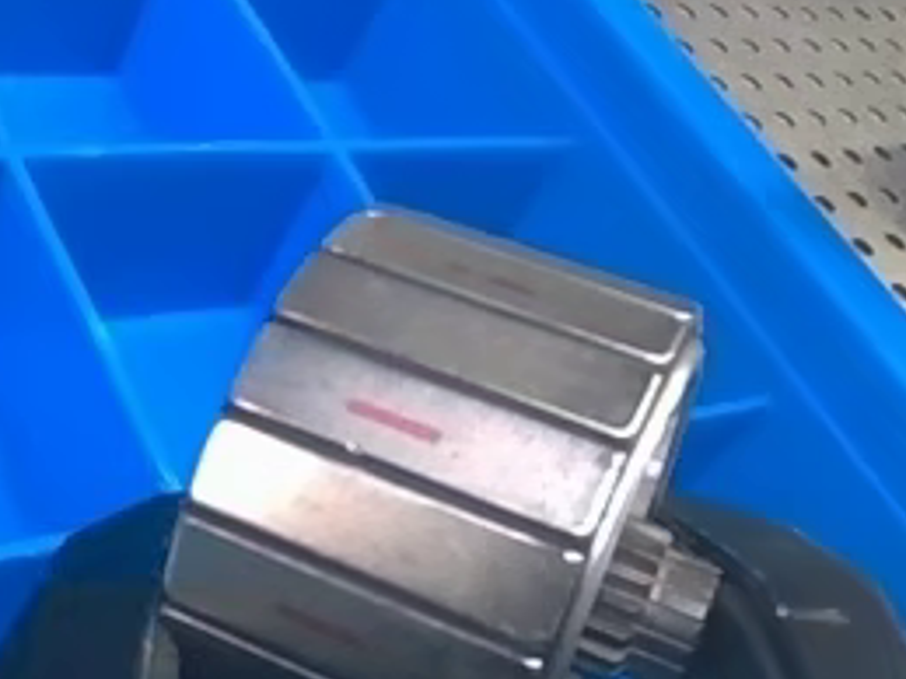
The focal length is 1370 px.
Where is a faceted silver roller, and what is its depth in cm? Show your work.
Location: (421, 547)
Edge pixels: (226, 420), (698, 640)
Span in pixels = √((698 − 226)² + (640 − 420)²) = 521 px
Real span ≈ 3.0 cm
Distance = focal length × real span ÷ span in pixels = 1370 × 3.0 ÷ 521 = 7.9 cm
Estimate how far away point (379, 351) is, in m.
0.08
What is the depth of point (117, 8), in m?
0.23
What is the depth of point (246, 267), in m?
0.21
